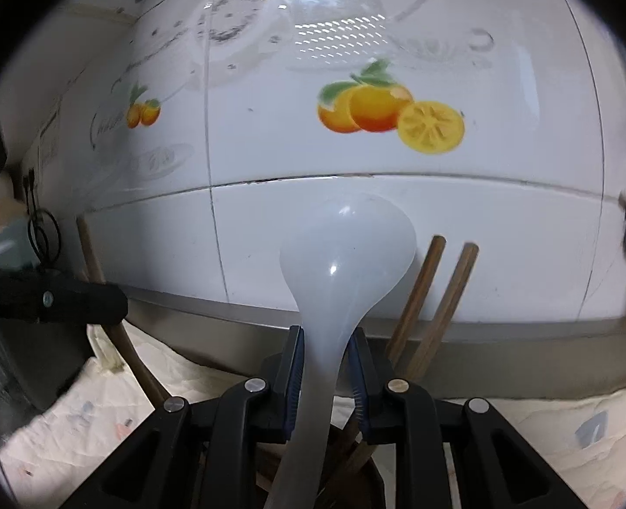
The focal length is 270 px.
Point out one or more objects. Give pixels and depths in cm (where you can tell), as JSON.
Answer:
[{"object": "white spoon", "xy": [345, 262], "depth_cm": 13.0}, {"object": "chopsticks", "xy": [449, 305]}]

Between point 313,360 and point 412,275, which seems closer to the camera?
point 313,360

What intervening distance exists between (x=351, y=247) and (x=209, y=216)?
14.3 centimetres

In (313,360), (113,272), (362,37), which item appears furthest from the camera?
(113,272)

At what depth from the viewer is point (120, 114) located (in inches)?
8.74

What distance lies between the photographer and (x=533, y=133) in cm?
12.2

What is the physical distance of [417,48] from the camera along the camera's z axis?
0.13 m

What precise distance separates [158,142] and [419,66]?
0.24 meters

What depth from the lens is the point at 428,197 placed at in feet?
0.54

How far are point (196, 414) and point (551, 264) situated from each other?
235 mm

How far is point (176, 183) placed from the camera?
0.730 feet

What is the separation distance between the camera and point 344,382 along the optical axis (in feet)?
0.64

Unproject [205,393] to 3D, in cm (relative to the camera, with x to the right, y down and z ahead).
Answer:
(-11.6, 14.6, 24.1)

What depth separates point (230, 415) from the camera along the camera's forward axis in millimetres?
62

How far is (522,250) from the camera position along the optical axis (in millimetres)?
149

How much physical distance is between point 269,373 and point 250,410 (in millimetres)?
20

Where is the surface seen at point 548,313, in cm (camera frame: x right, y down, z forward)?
(19.3, 4.7, 15.2)

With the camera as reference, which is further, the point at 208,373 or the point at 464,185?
the point at 208,373
